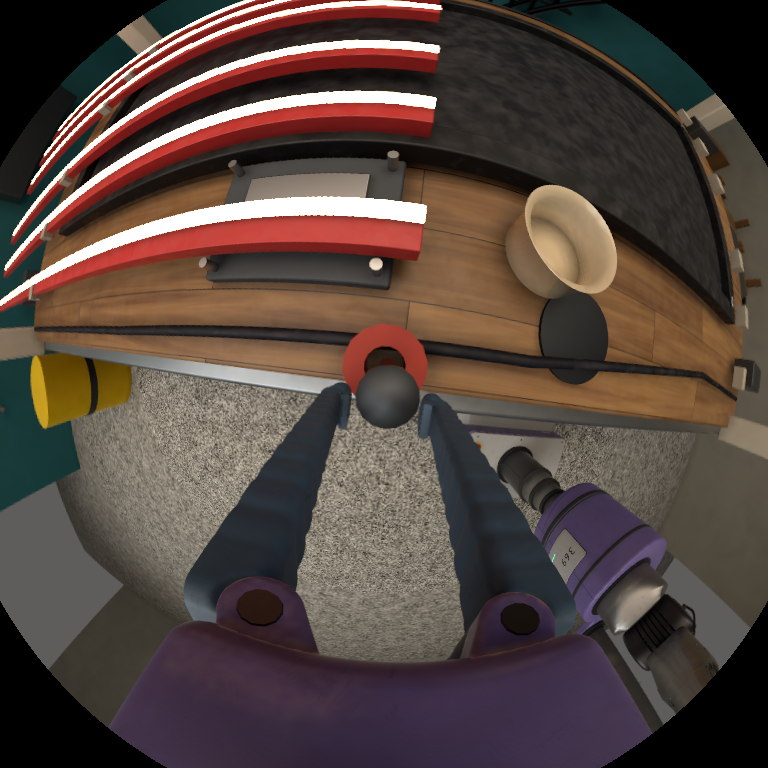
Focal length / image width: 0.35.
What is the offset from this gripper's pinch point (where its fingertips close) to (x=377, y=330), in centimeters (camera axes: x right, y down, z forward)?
(-0.9, -9.7, 2.9)

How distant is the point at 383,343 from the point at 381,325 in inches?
0.90

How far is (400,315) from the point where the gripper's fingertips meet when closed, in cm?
15.0

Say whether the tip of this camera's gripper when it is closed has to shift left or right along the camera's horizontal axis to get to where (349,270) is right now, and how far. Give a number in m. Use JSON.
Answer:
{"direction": "left", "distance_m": 0.048}

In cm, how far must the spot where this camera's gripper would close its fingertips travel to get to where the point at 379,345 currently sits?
8.4

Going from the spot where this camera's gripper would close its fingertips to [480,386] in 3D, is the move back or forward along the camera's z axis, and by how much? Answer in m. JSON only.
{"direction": "forward", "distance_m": 0.089}

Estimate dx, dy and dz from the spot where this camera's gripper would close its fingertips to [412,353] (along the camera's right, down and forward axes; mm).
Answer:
(35, -68, 33)

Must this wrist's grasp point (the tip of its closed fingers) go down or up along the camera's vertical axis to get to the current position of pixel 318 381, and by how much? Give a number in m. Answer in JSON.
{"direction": "up", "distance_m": 0.034}

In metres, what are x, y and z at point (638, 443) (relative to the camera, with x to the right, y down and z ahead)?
(1.976, 0.462, 1.352)

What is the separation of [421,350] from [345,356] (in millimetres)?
97

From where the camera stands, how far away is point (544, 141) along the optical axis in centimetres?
29.3

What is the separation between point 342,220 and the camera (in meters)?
0.26

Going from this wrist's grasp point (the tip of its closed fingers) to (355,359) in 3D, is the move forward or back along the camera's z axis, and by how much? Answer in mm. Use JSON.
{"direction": "forward", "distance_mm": 34}

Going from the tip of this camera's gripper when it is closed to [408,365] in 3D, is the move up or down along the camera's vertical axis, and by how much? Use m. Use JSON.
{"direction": "up", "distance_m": 0.053}

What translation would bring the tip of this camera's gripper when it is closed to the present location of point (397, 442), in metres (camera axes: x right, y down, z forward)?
(0.068, 0.272, 1.044)

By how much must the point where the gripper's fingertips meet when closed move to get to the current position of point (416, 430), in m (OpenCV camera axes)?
(0.165, 0.208, 1.033)

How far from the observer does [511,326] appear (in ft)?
1.23

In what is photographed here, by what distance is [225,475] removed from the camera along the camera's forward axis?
1395 millimetres

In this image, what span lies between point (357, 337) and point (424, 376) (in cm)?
9.9

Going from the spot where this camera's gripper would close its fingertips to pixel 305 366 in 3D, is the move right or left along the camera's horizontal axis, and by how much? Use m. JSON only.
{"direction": "left", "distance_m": 0.119}
